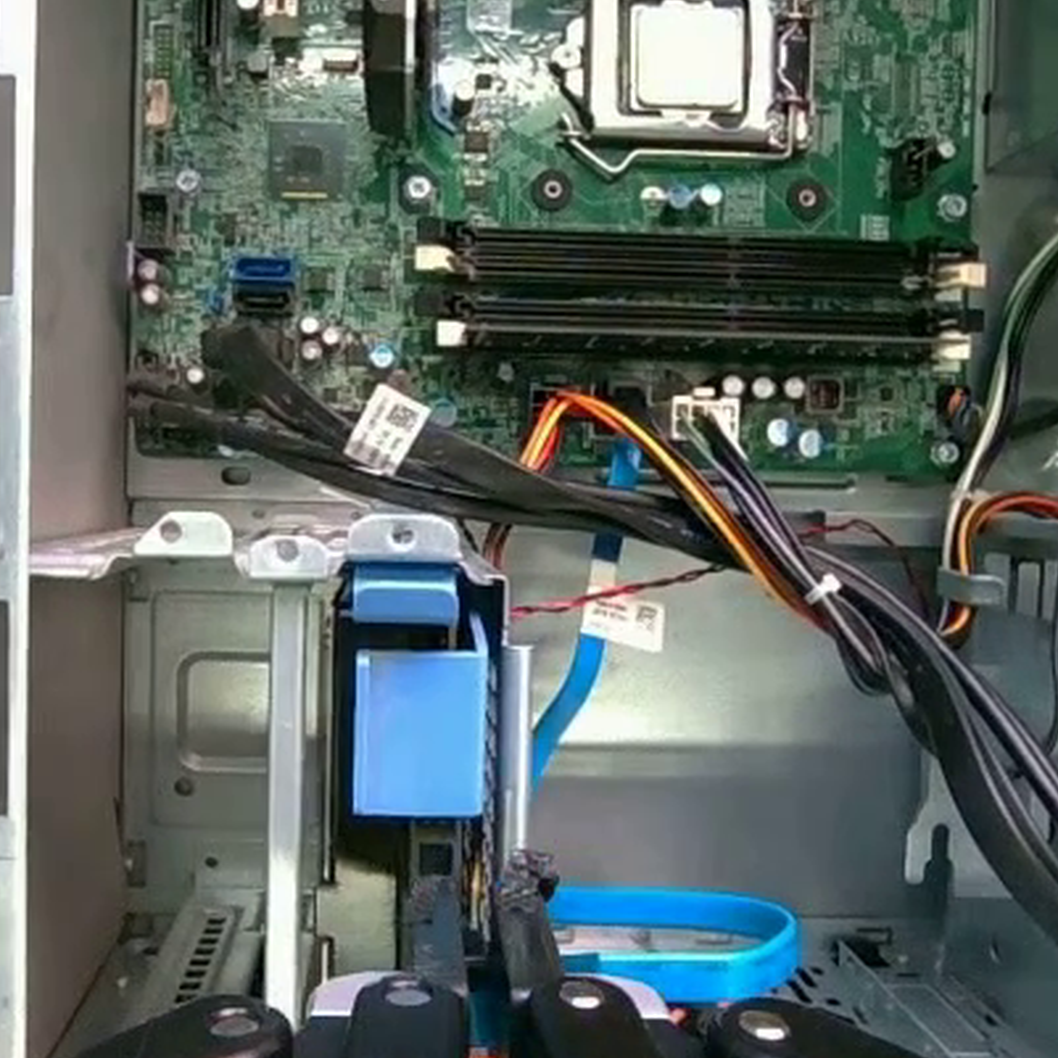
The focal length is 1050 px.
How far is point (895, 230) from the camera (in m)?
0.304
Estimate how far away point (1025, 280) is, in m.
0.302
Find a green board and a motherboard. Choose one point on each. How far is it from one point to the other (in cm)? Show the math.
Green board: pixel (895, 1), depth ≈ 30.2 cm
Motherboard: pixel (502, 133), depth ≈ 30.0 cm
Offset in the image plane ≈ 12.2 cm
Depth offset = 30.2 − 30.0 = 0.2 cm
Total distance = √(offset in the image plane² + depth offset²) = √(12.2² + 0.2²) = 12.2 cm
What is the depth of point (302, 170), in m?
0.299
